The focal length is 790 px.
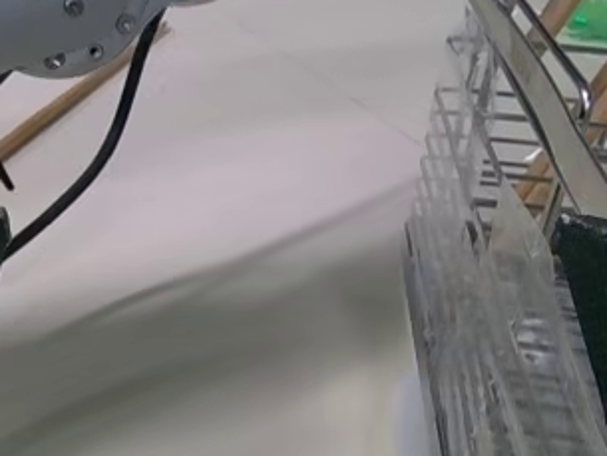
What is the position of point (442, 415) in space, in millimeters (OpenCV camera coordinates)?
(43, 59, 263)

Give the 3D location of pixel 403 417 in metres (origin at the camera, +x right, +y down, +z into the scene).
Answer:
(0.034, 0.067, 0.291)

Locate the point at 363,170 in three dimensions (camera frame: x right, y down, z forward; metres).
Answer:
(0.031, -0.031, 0.438)

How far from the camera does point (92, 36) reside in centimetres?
20.5

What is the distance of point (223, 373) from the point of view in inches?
11.65

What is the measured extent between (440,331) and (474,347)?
38mm

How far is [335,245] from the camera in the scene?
0.375 metres

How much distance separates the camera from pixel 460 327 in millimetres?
256

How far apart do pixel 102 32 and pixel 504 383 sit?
13.8cm

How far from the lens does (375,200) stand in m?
0.415

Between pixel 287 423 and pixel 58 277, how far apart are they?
4.63 inches

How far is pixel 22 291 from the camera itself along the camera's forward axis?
0.315 m

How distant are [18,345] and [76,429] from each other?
0.048 meters

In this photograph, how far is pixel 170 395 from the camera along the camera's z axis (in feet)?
0.925

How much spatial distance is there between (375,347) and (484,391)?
0.098 metres

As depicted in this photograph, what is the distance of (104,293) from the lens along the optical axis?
32.3 centimetres

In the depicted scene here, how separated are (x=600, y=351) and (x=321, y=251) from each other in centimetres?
27.1

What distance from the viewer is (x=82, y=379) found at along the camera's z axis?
0.281 m
